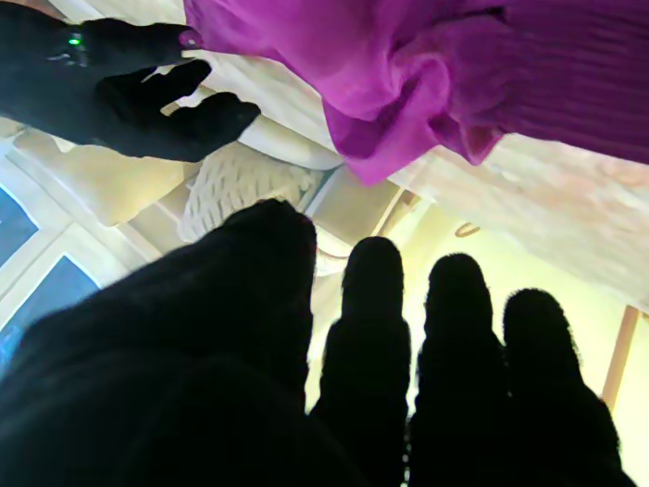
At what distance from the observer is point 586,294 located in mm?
451

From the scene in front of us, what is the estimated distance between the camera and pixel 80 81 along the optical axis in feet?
0.869

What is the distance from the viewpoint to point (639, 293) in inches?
12.88

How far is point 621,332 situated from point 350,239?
0.287 m

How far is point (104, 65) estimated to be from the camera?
0.261m

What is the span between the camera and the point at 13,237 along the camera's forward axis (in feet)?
2.327

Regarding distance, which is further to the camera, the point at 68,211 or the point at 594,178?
the point at 68,211

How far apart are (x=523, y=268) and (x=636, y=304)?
0.140m

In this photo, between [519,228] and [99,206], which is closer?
[519,228]

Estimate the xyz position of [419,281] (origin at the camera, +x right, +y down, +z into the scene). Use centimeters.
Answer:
(10.2, 4.0, 53.9)

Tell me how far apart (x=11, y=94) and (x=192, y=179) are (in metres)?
0.444

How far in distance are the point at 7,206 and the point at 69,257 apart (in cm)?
17.4

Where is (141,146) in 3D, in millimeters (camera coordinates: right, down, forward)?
(-109, -58, 301)

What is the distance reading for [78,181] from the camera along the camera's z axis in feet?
2.357

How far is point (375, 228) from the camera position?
583 mm

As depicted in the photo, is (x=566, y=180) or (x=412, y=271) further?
(x=412, y=271)

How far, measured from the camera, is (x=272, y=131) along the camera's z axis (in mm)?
672

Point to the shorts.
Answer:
[477, 15]
